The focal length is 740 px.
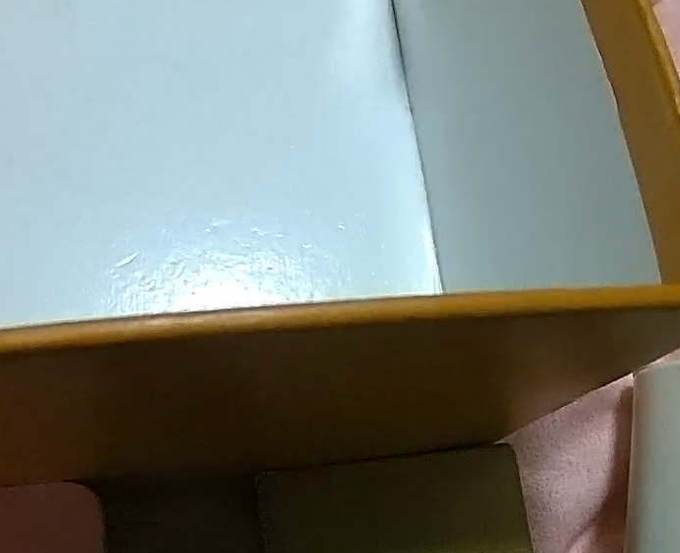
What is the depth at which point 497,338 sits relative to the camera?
3.41 inches

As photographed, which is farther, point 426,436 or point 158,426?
point 426,436

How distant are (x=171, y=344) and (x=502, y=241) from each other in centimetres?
9.7

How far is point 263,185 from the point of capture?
0.207m

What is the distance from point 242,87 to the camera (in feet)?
0.718

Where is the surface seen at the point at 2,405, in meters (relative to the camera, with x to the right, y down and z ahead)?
(-0.043, 0.015, 0.086)

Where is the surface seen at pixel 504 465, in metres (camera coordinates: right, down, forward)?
(0.035, 0.040, 0.151)

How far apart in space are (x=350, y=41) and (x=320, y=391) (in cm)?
15.9

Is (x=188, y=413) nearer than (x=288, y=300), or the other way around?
(x=188, y=413)

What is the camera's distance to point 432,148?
202 millimetres

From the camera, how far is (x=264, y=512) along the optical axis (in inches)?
5.65

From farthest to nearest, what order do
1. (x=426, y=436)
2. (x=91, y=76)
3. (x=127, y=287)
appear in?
(x=91, y=76) > (x=127, y=287) > (x=426, y=436)

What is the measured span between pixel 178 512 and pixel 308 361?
0.294 feet

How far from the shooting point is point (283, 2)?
0.233 meters

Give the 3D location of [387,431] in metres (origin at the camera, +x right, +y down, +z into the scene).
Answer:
(0.008, 0.027, 0.126)

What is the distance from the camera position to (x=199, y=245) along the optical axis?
198 mm

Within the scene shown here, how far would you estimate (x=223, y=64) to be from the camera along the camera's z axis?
22.2 cm

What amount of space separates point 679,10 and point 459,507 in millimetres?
156

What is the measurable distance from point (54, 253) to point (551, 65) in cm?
13.7

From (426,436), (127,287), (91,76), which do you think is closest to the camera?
(426,436)

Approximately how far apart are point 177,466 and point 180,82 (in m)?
0.128

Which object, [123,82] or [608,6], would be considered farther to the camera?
[123,82]

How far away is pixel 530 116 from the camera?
13.8cm
